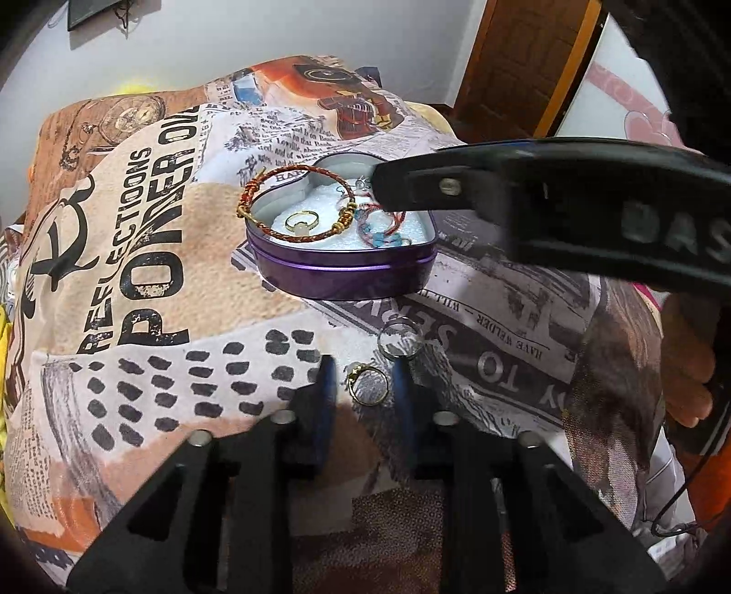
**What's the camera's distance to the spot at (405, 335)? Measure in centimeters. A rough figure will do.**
13cm

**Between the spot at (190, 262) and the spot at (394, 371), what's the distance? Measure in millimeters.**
130mm

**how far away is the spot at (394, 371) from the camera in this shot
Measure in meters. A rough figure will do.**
0.11m

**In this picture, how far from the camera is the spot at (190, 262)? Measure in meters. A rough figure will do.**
0.14m

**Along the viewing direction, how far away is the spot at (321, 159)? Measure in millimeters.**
166mm

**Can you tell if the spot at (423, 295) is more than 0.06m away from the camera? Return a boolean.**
True

